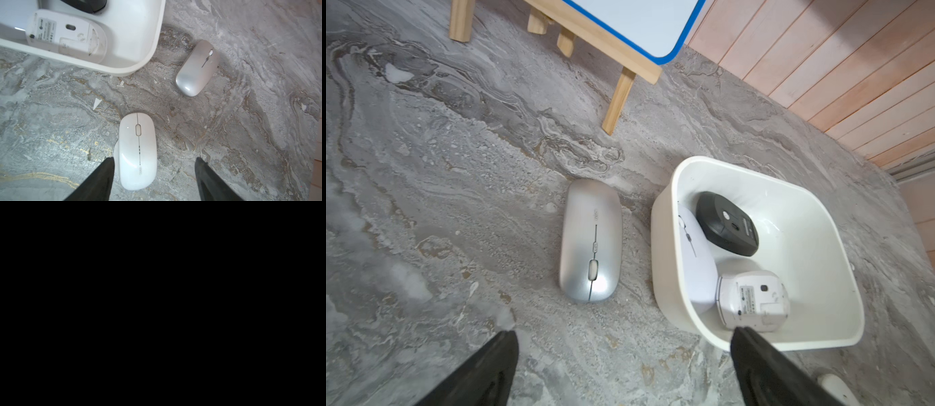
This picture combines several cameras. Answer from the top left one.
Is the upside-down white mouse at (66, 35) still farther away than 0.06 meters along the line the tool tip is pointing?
Yep
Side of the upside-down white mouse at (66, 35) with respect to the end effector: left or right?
Left
